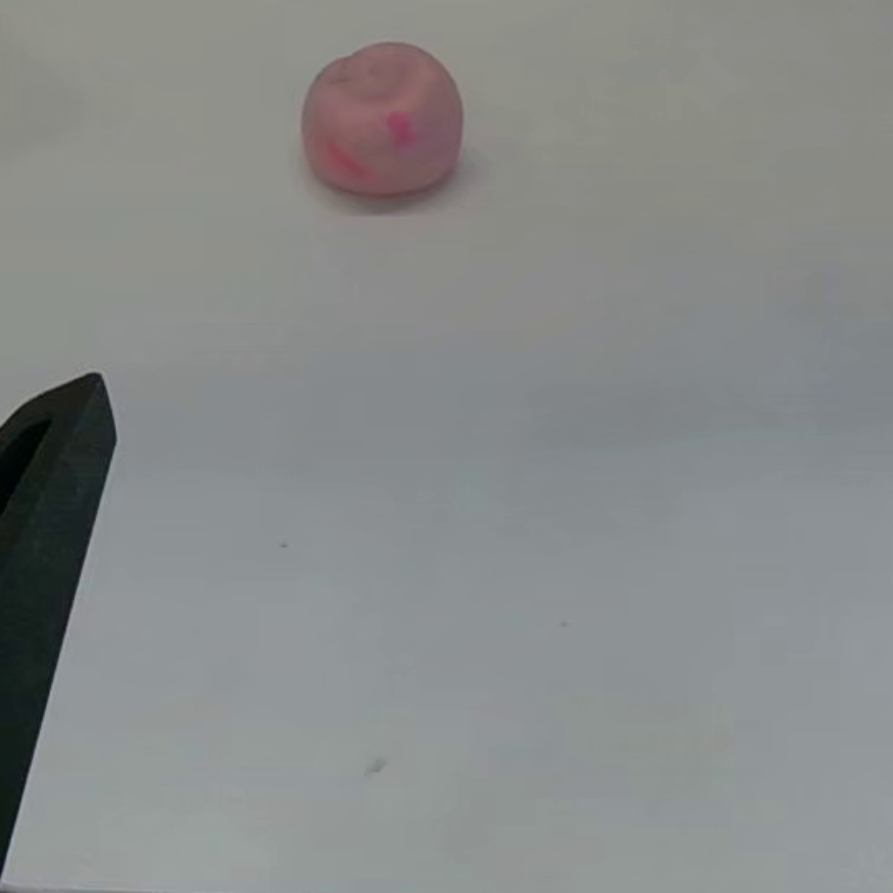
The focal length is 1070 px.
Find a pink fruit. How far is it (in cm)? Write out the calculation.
Position in the image: (384, 100)
Edges: (303, 119), (462, 119)
Size in pixels = 462 - 303 = 159 px
True size: about 5.9 cm
Depth = focal length * true size / size in pixels = 1070 * 5.9 / 159 = 39.7 cm
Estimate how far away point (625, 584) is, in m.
0.28
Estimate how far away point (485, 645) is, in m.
0.27
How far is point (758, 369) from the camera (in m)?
0.34
